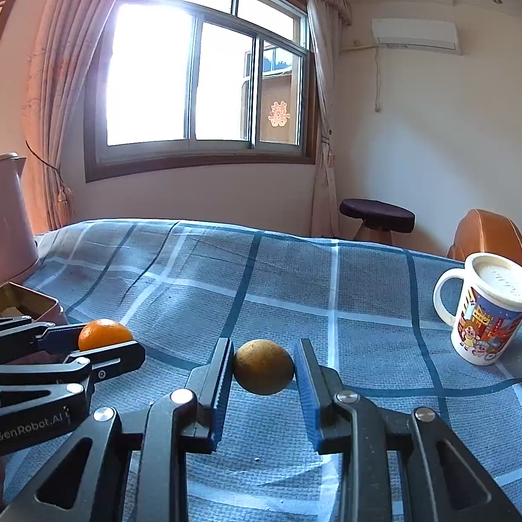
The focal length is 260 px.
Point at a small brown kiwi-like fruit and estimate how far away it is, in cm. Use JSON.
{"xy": [262, 366], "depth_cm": 10.8}
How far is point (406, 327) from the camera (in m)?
0.263
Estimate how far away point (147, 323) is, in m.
0.251
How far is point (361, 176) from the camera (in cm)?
215.7
